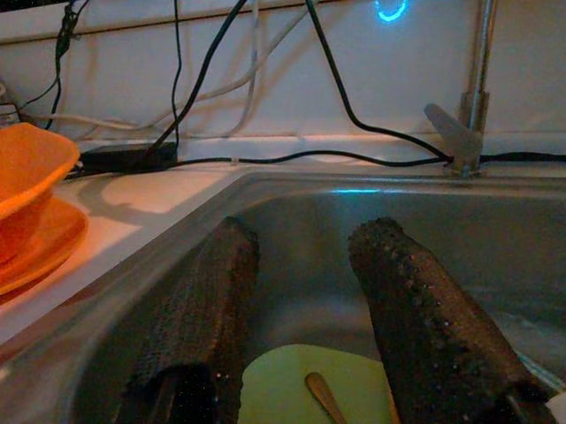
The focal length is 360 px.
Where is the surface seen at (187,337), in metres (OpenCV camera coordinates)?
(-0.015, 0.022, 0.059)

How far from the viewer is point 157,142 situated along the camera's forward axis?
500 millimetres

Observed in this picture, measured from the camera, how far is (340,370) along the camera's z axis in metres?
0.372

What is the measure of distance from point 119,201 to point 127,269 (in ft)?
0.568

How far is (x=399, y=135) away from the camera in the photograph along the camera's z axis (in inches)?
16.27

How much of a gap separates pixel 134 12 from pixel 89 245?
0.344 meters

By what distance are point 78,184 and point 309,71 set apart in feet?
1.144

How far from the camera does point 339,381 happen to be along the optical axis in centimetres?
36.0

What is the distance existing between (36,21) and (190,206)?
16.07 inches

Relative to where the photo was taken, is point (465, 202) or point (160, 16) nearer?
point (465, 202)

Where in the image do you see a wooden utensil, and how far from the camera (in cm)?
(323, 393), 34.6 cm

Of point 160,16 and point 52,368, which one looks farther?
point 160,16

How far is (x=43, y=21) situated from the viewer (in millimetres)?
520

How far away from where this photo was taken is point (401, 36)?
40.2cm

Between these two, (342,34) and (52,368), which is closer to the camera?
(52,368)

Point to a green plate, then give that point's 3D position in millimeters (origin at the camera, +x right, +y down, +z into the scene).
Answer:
(291, 376), at (13, 169, 355)

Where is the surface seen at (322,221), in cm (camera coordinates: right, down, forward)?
(5.0, 1.3, 40.5)

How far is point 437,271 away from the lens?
0.070 metres

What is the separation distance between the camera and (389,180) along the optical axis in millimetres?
400
